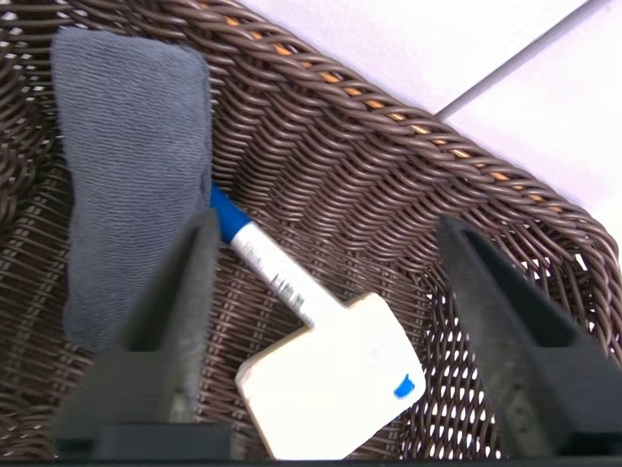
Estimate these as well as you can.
### Given the white bar and the rolled grey towel, return the one closer to the camera.
The rolled grey towel.

### How wide does the white bar measure?
0.090 m.

### depth of the white marker
0.213 m.

